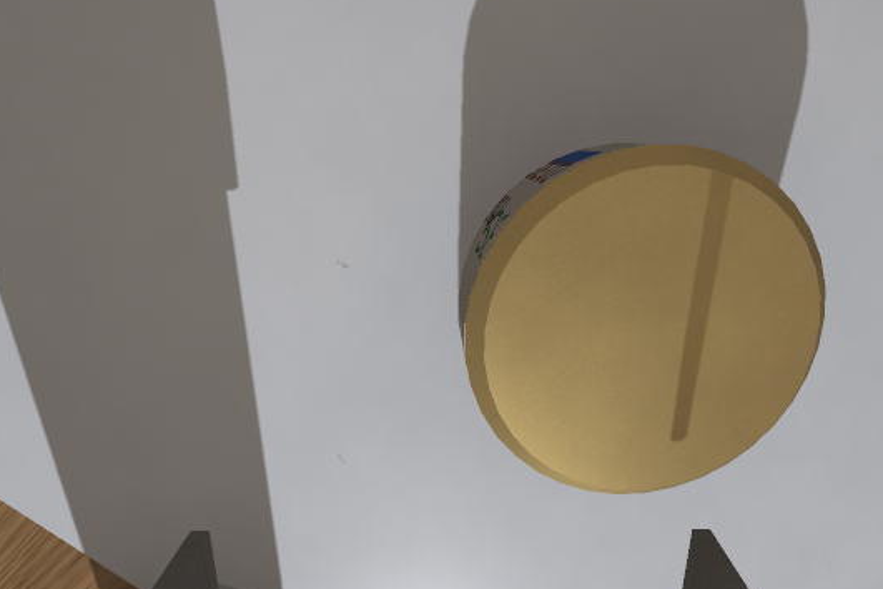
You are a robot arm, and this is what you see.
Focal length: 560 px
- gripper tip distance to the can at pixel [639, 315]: 7 centimetres
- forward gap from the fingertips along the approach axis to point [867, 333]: 6 centimetres
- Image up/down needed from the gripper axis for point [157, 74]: up
